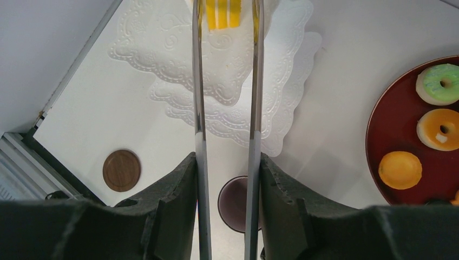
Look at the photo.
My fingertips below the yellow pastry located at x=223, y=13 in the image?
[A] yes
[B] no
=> A
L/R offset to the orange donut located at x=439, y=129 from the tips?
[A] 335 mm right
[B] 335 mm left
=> A
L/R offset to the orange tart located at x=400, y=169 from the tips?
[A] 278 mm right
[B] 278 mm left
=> A
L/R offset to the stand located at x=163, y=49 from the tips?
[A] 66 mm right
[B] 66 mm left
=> B
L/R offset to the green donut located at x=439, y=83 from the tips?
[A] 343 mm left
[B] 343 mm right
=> B
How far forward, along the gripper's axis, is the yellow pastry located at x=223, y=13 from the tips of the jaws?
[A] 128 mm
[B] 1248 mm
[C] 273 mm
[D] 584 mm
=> A
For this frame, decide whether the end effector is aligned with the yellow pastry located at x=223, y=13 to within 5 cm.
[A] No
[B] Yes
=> B
